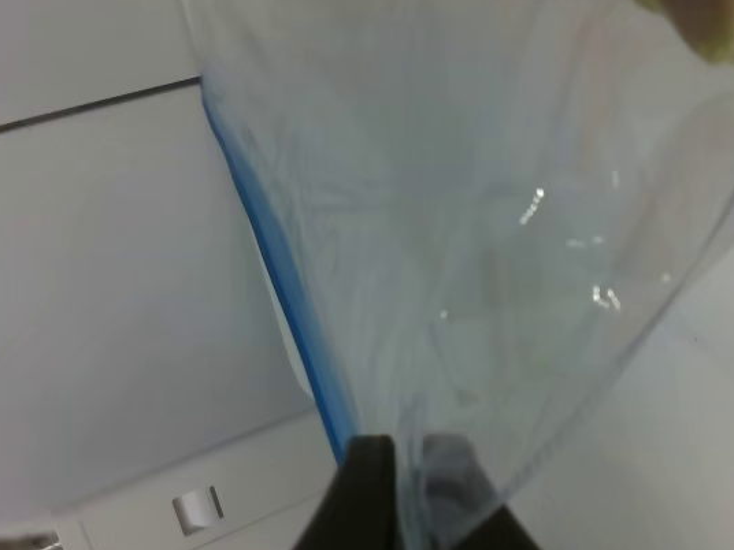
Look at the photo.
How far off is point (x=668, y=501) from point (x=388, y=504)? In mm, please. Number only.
291
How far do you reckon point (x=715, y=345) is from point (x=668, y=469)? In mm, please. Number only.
74
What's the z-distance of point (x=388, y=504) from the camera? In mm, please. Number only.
95
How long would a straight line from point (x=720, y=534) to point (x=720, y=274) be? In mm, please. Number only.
111
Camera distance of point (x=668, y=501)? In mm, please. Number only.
348
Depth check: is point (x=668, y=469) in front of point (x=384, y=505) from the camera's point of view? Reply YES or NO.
NO.
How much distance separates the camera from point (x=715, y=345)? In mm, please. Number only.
292
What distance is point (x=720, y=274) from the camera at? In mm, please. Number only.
279
